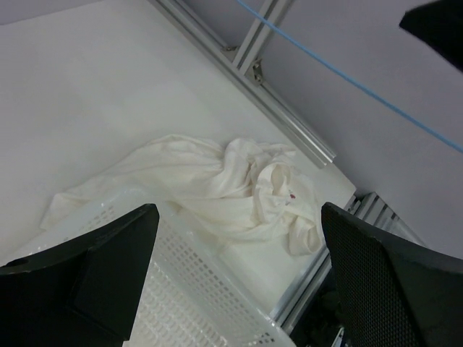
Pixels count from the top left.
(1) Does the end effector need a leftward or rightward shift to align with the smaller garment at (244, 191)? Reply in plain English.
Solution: Hmm, right.
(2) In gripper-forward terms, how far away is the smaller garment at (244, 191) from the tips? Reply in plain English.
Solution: About 20.6 cm, forward only.
